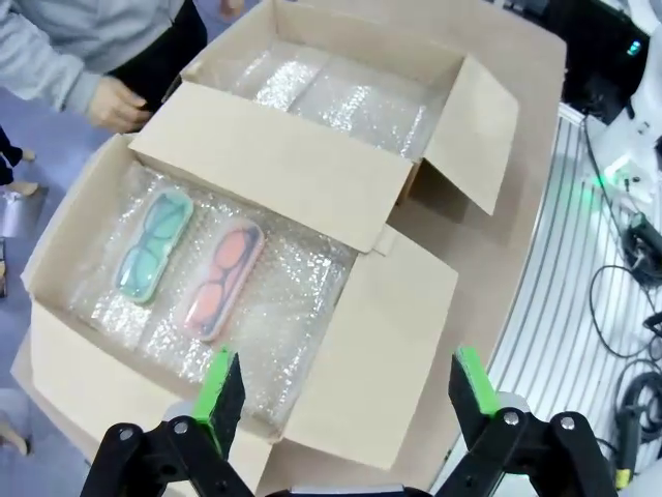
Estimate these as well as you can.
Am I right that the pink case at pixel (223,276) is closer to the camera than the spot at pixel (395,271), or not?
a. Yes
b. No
b
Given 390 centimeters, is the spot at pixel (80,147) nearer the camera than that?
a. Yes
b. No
a
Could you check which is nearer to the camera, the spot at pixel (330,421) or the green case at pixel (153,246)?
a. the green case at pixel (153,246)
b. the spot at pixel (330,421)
b
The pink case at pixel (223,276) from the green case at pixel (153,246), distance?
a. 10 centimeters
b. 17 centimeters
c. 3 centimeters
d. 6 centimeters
a
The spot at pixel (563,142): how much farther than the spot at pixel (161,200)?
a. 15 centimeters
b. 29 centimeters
b
